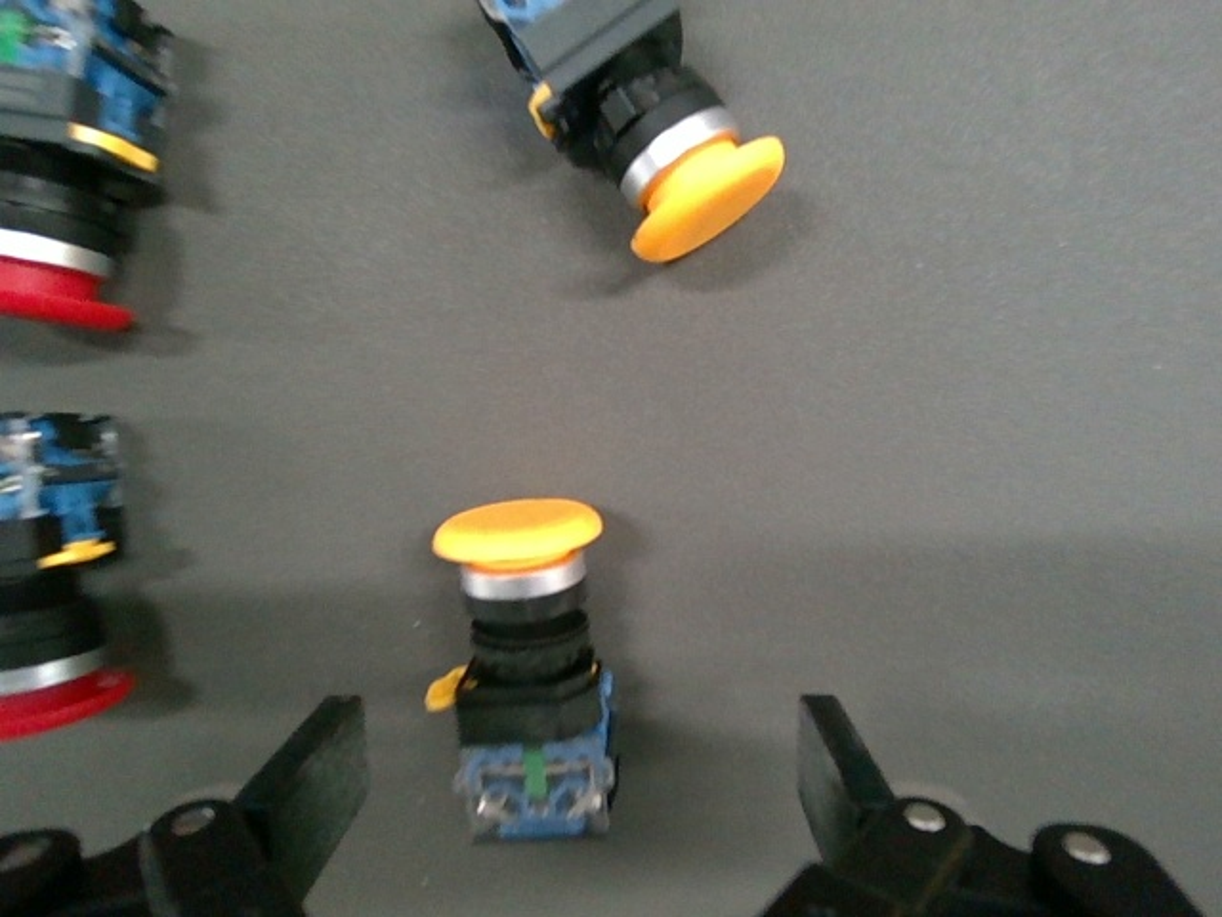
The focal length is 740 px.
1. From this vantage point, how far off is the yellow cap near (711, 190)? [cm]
15.3 cm
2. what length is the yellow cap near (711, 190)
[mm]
37 mm
